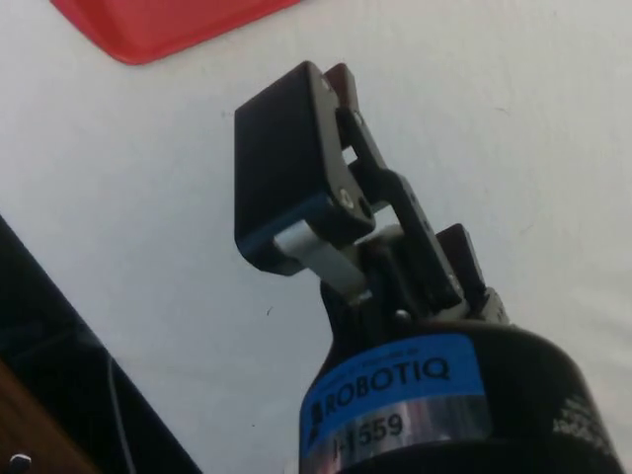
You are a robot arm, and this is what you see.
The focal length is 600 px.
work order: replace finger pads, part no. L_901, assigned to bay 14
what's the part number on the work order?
the part number is L_901.

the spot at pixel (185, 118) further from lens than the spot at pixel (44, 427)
Nope

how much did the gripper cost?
can't tell from the photo

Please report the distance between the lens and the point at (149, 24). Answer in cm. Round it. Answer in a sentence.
The z-distance from the camera to the point at (149, 24) is 53 centimetres.

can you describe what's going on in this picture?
a black robot gripper reaches in from the bottom over a pale, whitish surface, and it doesn't seem to be holding anything. part of a smooth object with rounded edges pokes in at the top left. the lower left corner is dark, with a bit of brown at the very edge.

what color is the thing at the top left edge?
it's red.

